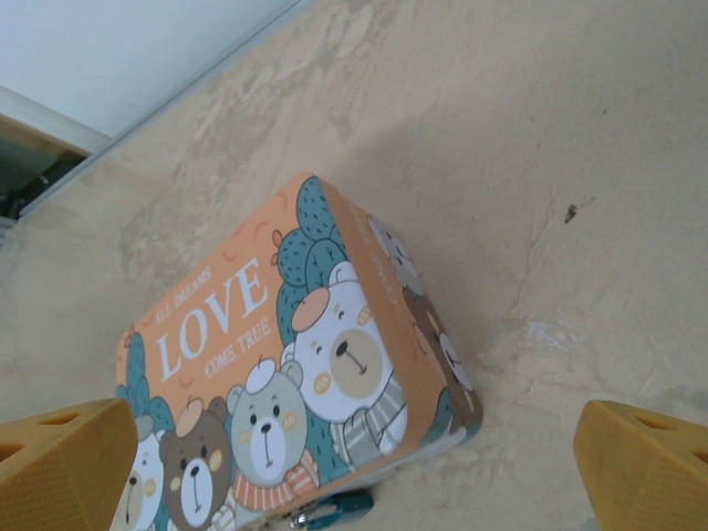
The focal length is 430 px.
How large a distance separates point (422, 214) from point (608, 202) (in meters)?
0.092

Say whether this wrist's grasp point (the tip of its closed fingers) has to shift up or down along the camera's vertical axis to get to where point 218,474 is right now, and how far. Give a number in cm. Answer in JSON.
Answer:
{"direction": "down", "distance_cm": 5.3}

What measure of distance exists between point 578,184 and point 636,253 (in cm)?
4.1

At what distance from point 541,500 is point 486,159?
6.29 inches

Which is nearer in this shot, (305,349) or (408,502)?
(305,349)

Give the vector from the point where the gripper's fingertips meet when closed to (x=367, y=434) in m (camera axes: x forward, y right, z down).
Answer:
(0.051, 0.003, 0.021)

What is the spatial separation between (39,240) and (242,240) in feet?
1.986

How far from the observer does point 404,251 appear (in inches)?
9.32

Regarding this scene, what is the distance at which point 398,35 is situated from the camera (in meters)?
0.291

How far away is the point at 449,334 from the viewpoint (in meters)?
0.214

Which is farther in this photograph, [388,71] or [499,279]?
[388,71]

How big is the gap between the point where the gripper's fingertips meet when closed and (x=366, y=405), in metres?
0.056

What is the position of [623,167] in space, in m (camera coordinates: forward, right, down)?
(0.186, 0.116, -0.042)

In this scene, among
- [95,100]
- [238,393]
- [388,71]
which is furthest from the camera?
[95,100]

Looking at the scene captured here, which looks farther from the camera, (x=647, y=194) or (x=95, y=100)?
(x=95, y=100)

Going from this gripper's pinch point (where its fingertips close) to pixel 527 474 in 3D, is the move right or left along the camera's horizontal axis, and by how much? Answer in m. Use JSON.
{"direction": "right", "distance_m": 0.070}

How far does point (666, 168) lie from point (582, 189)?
1.25 inches

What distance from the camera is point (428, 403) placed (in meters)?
0.156

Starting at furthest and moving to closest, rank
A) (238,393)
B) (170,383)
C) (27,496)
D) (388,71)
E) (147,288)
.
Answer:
(147,288) → (388,71) → (170,383) → (238,393) → (27,496)

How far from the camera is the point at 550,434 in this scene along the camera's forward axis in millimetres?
176

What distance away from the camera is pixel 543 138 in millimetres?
211

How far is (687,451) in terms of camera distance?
7.0 cm

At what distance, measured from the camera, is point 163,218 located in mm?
423

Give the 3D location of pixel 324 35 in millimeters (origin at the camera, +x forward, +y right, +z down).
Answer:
(342, -25, -181)

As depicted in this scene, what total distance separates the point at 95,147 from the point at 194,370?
0.598 meters

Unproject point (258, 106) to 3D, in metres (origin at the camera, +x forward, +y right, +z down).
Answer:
(0.373, -0.084, -0.136)

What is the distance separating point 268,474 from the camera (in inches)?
6.50
